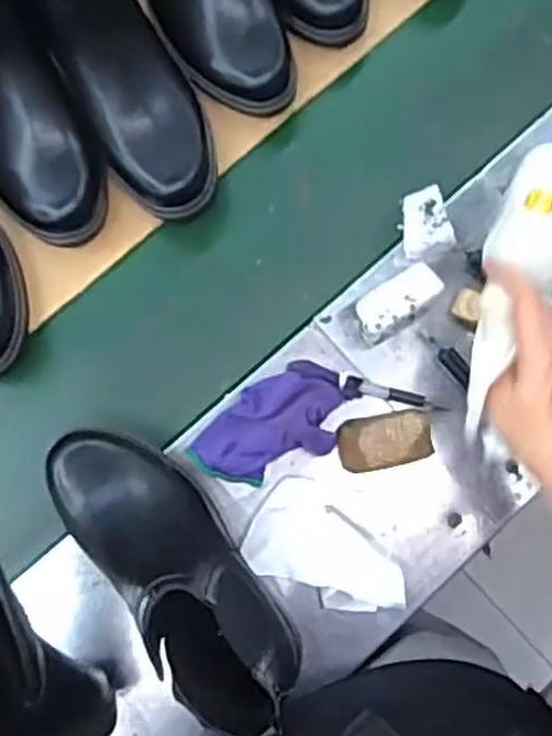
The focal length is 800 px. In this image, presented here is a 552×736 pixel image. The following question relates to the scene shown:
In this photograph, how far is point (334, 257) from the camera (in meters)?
0.720

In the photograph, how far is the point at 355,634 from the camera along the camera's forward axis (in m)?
0.621

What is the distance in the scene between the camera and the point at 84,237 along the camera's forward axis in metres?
0.684

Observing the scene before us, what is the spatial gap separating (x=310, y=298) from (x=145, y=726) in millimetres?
372

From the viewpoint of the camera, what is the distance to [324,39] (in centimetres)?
71.0

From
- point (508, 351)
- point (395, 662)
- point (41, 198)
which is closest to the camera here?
point (508, 351)

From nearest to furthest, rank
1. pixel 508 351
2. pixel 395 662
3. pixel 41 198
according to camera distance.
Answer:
pixel 508 351, pixel 395 662, pixel 41 198

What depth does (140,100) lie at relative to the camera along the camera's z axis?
2.143 feet

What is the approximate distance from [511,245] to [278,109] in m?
0.260

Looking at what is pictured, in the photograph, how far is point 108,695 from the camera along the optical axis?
57.0 cm

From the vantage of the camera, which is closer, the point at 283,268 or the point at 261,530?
the point at 261,530

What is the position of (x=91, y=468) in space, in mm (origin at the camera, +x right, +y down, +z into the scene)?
(-132, 75, 607)

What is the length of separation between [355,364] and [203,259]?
0.532 feet

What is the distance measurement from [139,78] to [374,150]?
215mm

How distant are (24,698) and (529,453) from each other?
0.334 meters

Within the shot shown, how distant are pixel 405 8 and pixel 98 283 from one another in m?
0.367

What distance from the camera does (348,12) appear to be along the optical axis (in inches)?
27.55

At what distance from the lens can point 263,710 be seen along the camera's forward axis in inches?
18.65

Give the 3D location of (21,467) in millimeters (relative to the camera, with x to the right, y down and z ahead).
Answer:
(-205, 84, 689)

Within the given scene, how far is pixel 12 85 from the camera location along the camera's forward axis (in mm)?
652

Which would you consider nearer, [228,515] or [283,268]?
[228,515]

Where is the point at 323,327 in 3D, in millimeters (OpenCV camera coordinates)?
(41, -32, 663)

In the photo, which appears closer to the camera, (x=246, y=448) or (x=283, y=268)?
(x=246, y=448)
